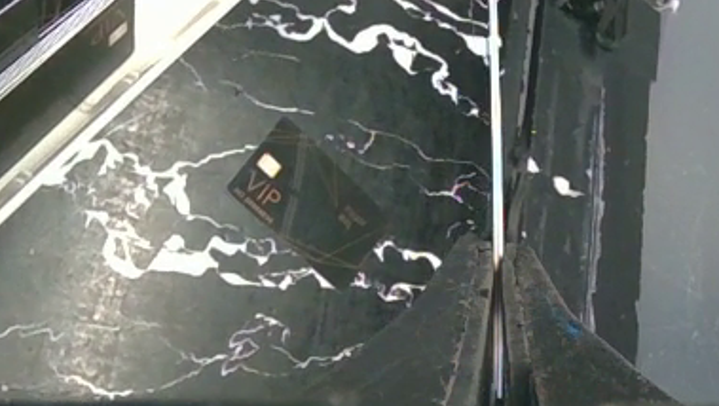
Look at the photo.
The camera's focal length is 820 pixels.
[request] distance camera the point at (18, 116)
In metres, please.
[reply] 0.344 metres or so.
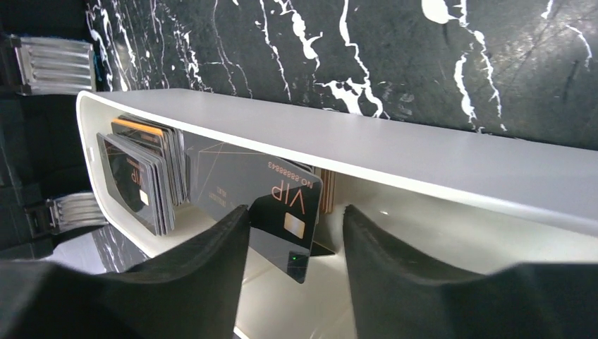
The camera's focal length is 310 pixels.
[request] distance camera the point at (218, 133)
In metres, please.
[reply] 0.127 metres or so.
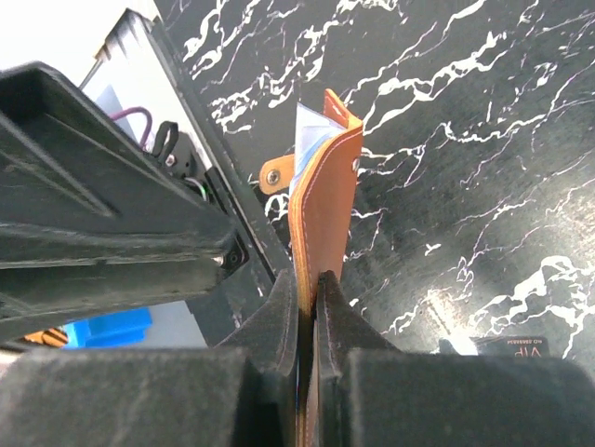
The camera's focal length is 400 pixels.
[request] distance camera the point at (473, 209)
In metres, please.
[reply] 0.340 metres or so.
